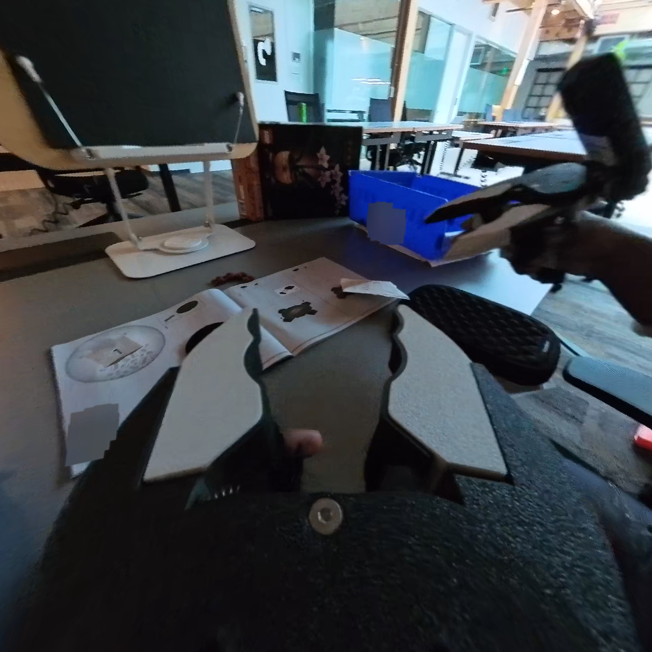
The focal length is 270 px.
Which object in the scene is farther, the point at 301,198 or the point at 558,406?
the point at 558,406

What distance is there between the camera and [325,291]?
41.2 centimetres

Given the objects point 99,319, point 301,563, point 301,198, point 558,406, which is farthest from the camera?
point 558,406

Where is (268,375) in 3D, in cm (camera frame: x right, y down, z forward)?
(-5.9, 5.0, 27.9)

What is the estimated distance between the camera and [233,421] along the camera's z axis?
0.072 meters

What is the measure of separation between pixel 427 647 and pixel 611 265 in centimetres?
37.6

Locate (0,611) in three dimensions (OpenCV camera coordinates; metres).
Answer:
(-0.171, 0.150, 0.144)

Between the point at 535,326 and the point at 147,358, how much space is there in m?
0.446

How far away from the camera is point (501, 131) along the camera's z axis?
4.922m

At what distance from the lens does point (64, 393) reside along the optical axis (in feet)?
0.821

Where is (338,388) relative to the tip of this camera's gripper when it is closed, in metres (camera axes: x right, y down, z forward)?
(0.012, 0.071, 0.124)

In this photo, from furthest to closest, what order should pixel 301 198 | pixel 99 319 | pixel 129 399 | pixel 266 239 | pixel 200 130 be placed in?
1. pixel 301 198
2. pixel 266 239
3. pixel 200 130
4. pixel 99 319
5. pixel 129 399

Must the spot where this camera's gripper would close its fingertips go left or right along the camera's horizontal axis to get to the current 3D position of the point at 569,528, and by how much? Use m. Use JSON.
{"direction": "right", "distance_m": 0.045}

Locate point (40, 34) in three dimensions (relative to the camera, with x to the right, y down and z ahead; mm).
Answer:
(-312, -319, 299)

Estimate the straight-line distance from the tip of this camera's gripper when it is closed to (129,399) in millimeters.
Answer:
221

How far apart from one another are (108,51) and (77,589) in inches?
20.92

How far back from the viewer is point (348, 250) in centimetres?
53.8

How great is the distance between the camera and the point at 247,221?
65.1 centimetres

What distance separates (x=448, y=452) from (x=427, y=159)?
15.464 ft

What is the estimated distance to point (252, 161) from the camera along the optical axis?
1.899ft

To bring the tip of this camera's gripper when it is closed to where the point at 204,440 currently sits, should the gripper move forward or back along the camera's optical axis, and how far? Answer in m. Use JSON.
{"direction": "back", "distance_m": 0.077}

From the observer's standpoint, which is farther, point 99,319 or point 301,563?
point 99,319

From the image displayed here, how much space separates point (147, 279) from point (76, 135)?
0.185 m

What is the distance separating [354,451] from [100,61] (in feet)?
1.741

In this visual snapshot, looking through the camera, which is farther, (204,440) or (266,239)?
(266,239)

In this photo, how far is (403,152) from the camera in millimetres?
3491

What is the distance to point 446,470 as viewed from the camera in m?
0.061
